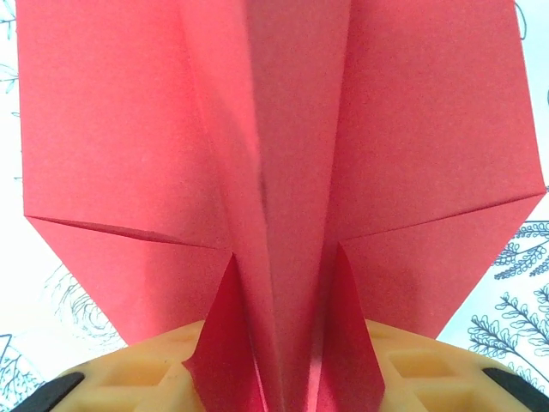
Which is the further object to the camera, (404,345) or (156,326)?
(156,326)

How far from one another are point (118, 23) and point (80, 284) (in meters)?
0.07

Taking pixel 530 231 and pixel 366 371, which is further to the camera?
pixel 530 231

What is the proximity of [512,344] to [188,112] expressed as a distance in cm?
10.9

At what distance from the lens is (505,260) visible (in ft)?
0.29

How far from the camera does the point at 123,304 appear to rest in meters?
0.09

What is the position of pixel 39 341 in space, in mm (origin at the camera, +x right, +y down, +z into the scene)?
(-69, 39, 96)

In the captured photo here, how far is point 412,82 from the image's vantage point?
0.267 feet

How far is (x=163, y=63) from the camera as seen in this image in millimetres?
83

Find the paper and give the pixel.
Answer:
(274,129)

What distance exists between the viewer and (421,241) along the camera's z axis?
8.7cm

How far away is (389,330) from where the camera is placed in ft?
0.26

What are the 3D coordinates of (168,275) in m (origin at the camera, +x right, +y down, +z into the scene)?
(-0.030, 0.019, 0.091)

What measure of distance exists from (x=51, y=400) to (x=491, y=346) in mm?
105

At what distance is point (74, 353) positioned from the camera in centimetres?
9.6

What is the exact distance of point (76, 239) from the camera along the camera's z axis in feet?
0.29

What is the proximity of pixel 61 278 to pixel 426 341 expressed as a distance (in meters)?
0.10
